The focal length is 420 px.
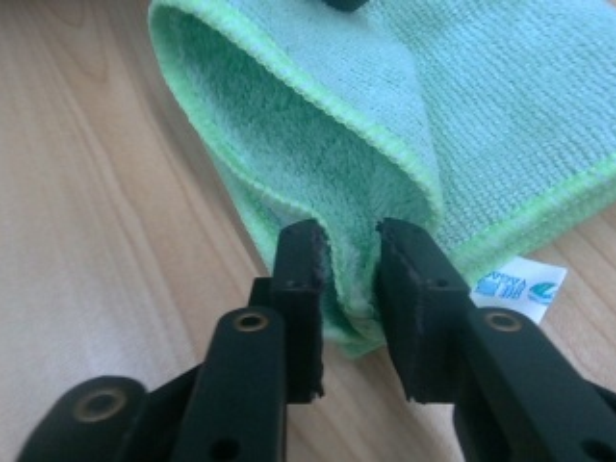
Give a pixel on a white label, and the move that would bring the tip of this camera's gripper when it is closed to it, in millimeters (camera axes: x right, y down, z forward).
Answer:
[514, 283], offset (38, 6, -16)

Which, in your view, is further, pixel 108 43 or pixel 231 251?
pixel 108 43

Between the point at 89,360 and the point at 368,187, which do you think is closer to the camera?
the point at 368,187

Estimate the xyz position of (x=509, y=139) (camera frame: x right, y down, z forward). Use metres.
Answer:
(0.046, -0.021, 0.094)

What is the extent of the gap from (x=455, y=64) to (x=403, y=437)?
0.313 ft

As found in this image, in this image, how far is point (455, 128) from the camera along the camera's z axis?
0.325ft

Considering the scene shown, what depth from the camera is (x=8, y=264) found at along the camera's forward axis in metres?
0.138

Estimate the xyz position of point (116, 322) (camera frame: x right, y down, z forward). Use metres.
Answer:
(-0.057, 0.027, 0.125)

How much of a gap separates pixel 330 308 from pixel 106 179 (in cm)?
10.0

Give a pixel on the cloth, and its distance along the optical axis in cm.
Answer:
(349, 280), 9.1 cm

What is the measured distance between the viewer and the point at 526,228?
0.089m

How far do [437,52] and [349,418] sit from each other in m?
0.099

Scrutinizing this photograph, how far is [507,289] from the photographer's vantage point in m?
0.094

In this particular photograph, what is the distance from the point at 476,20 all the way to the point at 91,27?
163 millimetres

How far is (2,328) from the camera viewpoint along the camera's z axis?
12.8 centimetres

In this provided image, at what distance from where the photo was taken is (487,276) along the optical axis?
0.309ft

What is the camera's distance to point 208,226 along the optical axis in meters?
0.135

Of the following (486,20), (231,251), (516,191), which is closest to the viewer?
(516,191)

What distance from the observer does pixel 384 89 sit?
0.096 metres
